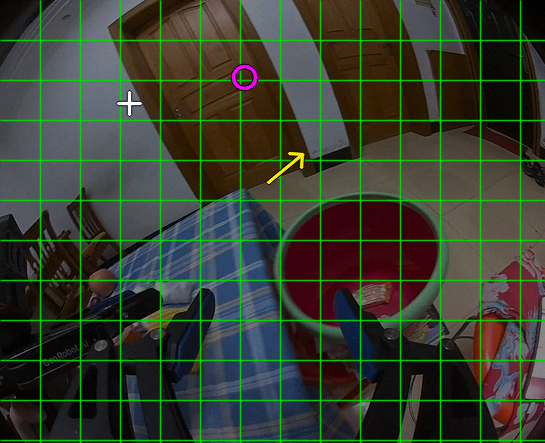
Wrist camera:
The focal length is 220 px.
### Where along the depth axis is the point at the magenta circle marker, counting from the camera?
around 1.44 m

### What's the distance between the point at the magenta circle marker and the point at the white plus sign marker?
around 0.93 m

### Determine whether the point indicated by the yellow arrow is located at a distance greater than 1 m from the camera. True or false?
true

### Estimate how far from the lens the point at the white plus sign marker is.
around 1.20 m

